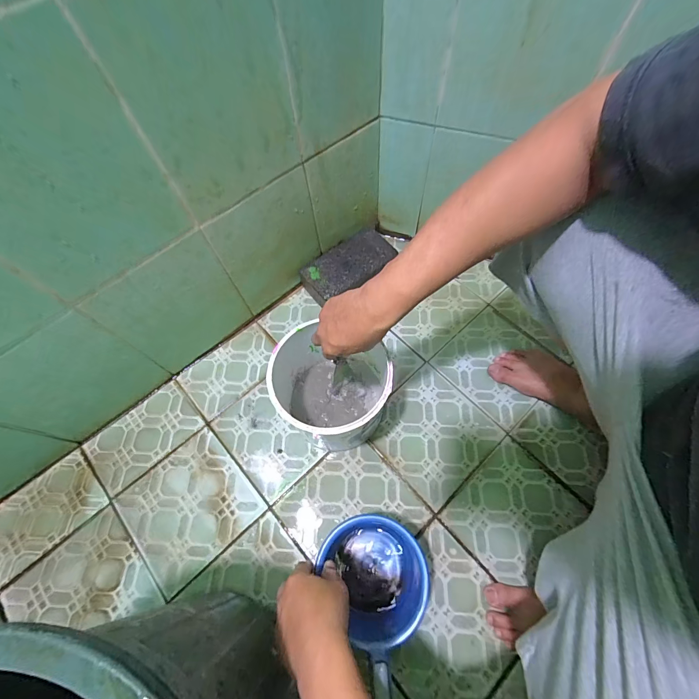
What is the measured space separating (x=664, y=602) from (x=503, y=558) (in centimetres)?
33.3

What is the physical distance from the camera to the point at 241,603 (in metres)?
0.458

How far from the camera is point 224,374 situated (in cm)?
68.2

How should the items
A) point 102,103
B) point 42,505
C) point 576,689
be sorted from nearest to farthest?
point 576,689 < point 102,103 < point 42,505

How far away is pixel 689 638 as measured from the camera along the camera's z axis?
8.52 inches

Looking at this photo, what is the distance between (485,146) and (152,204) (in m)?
0.539

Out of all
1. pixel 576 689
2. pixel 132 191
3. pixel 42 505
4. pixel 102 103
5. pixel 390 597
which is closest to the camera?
pixel 576 689

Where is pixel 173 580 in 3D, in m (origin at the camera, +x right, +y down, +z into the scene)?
(-0.284, 0.374, 0.527)

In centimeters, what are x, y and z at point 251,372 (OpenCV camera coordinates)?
(-20.3, 4.9, 68.5)

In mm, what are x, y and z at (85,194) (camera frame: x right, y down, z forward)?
(-305, -179, 387)

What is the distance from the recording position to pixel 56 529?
1.873 feet

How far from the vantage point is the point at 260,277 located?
67.2cm

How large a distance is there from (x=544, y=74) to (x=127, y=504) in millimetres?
958

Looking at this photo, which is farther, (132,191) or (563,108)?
(132,191)

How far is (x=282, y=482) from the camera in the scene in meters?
0.589

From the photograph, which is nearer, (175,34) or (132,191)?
(175,34)

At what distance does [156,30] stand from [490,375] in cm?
68.2

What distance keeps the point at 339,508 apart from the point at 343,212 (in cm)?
58.6

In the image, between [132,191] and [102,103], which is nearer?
[102,103]

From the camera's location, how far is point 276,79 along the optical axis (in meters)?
0.447

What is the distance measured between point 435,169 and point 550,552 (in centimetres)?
63.0

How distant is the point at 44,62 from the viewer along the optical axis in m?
0.300

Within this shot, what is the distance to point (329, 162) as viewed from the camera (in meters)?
0.588
